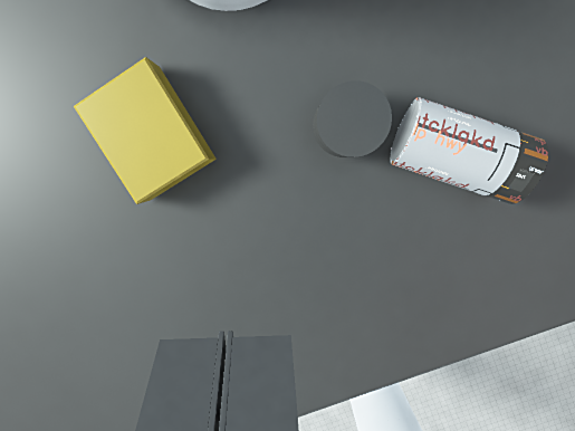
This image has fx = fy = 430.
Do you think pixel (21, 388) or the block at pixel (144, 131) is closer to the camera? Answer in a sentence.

The block at pixel (144, 131) is closer.

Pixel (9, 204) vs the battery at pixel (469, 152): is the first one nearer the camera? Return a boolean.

False

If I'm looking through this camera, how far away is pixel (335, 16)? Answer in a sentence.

Pixel (335, 16) sits about 222 millimetres away.

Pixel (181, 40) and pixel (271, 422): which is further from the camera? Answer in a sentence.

I think pixel (181, 40).

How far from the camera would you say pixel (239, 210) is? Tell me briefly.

Maybe 235 millimetres.

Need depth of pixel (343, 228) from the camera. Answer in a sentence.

I'd say 236 millimetres.

